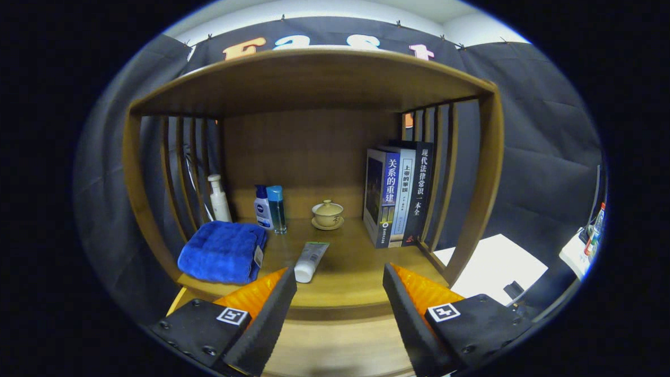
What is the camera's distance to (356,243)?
0.417 m

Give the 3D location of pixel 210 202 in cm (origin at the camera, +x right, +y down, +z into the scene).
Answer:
(-33.1, 3.7, 40.8)

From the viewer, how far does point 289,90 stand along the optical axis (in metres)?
0.275

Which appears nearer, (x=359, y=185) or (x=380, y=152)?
(x=380, y=152)

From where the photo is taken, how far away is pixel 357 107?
17.58 inches

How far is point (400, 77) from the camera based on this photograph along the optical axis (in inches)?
7.74

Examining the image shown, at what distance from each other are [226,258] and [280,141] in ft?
1.230

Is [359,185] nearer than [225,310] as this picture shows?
No

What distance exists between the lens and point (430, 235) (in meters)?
0.364

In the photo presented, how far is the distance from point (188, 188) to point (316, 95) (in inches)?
14.39

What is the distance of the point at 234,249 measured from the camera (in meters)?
0.295

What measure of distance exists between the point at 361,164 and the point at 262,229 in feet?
1.095

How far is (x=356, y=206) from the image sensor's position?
0.560 m

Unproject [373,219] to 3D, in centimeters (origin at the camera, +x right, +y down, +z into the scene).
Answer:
(9.1, 8.2, 42.2)

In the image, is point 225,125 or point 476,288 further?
point 225,125

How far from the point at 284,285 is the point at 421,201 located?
337 millimetres

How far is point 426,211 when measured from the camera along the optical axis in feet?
1.189
